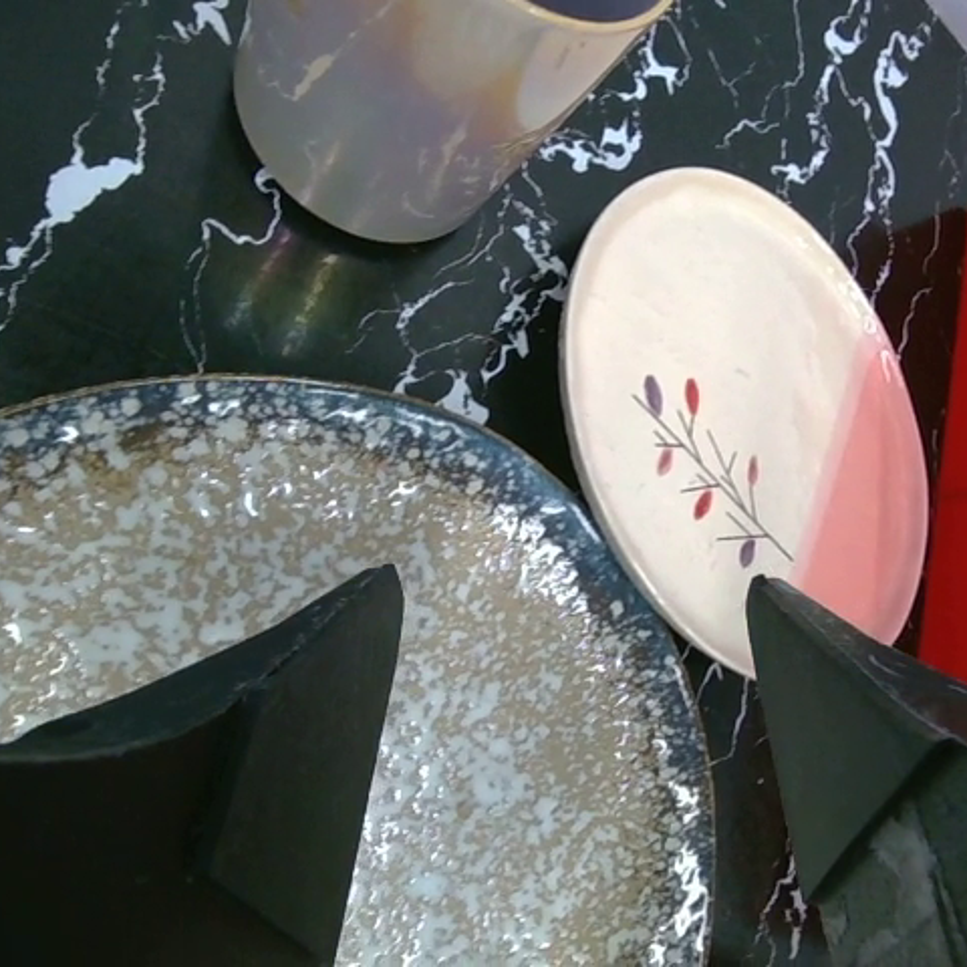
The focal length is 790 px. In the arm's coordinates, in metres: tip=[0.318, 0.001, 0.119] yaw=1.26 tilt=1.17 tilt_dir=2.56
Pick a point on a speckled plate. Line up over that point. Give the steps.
Speckled plate: at (135, 524)
Going straight down, the gripper lands at: (393, 618)
Error right in the picture ~ -0.070 m
Error up in the picture ~ 0.019 m
Picture right, in the arm's axes = (cos(yaw), sin(yaw)) = (cos(1.26), sin(1.26)) = (0.306, 0.952)
Picture up, in the arm's axes = (-sin(yaw), cos(yaw)) = (-0.952, 0.306)
Move = error right * picture right + error up * picture up = -0.070 * (0.306, 0.952) + 0.019 * (-0.952, 0.306) = (-0.040, -0.061) m
Goal = tip + move = (0.318, 0.001) + (-0.040, -0.061) = (0.278, -0.060) m
Length of the move = sqrt((-0.040)**2 + (-0.061)**2) = 0.073 m
Lined up already (within 0.02 m)? 0.073 >= 0.02, so no
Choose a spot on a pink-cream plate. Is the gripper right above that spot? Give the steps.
Pink-cream plate: at (744, 438)
Going straight down, the gripper lands at: (393, 618)
Error right in the picture ~ 0.128 m
Error up in the picture ~ 0.073 m
Picture right, in the arm's axes = (cos(yaw), sin(yaw)) = (cos(1.26), sin(1.26)) = (0.306, 0.952)
Picture up, in the arm's axes = (-sin(yaw), cos(yaw)) = (-0.952, 0.306)
Move = error right * picture right + error up * picture up = 0.128 * (0.306, 0.952) + 0.073 * (-0.952, 0.306) = (-0.030, 0.144) m
Goal = tip + move = (0.318, 0.001) + (-0.030, 0.144) = (0.288, 0.145) m
Length of the move = sqrt((-0.030)**2 + 0.144**2) = 0.147 m
Lined up (within 0.02 m)? 0.147 >= 0.02, so no
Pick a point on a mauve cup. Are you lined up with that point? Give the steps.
Mauve cup: at (391, 111)
Going straight down, the gripper lands at: (393, 618)
Error right in the picture ~ -0.032 m
Error up in the picture ~ 0.118 m
Picture right, in the arm's axes = (cos(yaw), sin(yaw)) = (cos(1.26), sin(1.26)) = (0.306, 0.952)
Picture up, in the arm's axes = (-sin(yaw), cos(yaw)) = (-0.952, 0.306)
Move = error right * picture right + error up * picture up = -0.032 * (0.306, 0.952) + 0.118 * (-0.952, 0.306) = (-0.122, 0.006) m
Goal = tip + move = (0.318, 0.001) + (-0.122, 0.006) = (0.196, 0.007) m
Length of the move = sqrt((-0.122)**2 + 0.006**2) = 0.122 m
Lined up (within 0.02 m)? 0.122 >= 0.02, so no
